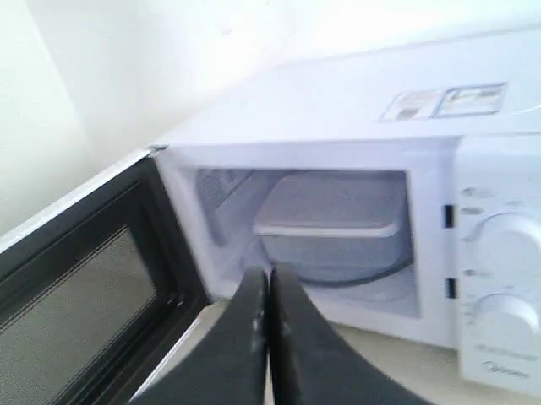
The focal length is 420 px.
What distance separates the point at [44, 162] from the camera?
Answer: From the viewpoint of this photo, the point at [44, 162] is 97.3 centimetres away.
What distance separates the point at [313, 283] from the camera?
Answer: From the viewpoint of this photo, the point at [313, 283] is 51.8 centimetres away.
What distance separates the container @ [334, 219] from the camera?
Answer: From the viewpoint of this photo, the container @ [334, 219] is 50.8 centimetres away.
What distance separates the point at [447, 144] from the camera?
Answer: From the viewpoint of this photo, the point at [447, 144] is 30.5 centimetres away.
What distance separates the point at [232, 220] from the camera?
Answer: From the viewpoint of this photo, the point at [232, 220] is 63.1 centimetres away.
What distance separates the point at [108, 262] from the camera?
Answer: From the viewpoint of this photo, the point at [108, 262] is 46.5 centimetres away.
